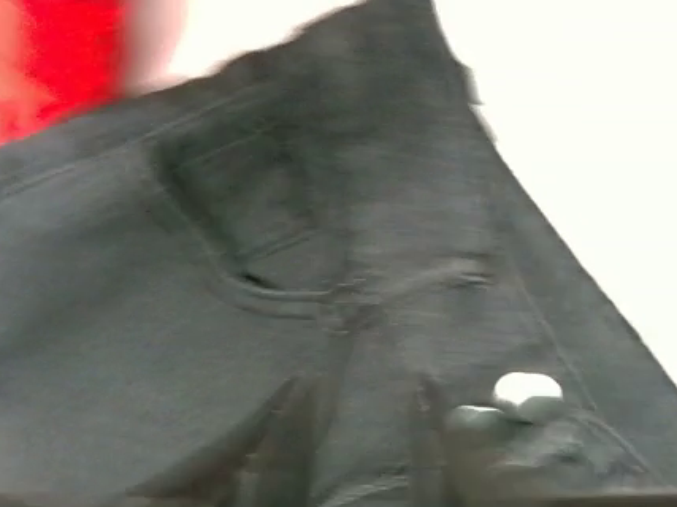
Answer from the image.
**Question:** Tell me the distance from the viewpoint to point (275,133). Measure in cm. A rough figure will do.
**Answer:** Around 22 cm.

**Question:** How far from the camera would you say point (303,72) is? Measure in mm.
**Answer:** I'd say 211 mm.

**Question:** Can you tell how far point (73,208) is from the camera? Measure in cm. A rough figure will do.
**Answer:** Roughly 22 cm from the viewpoint.

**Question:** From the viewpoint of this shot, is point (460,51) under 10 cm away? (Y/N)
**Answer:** N

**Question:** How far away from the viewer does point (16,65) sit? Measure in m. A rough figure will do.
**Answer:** Depth: 0.20 m.

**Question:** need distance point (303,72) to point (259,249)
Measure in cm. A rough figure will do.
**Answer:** Just about 6 cm.

